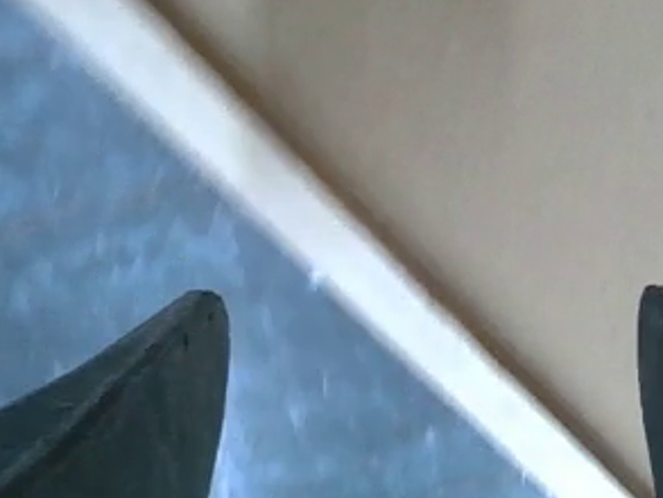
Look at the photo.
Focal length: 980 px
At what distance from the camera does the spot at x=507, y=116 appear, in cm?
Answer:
about 19.9 centimetres
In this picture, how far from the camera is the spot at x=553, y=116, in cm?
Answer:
about 19.9 centimetres
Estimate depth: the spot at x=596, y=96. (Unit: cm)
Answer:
about 19.6 centimetres
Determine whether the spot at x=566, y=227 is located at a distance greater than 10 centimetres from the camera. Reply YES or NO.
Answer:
YES
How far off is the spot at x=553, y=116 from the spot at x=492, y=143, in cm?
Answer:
about 1.4 centimetres
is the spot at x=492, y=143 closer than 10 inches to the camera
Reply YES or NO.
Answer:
YES
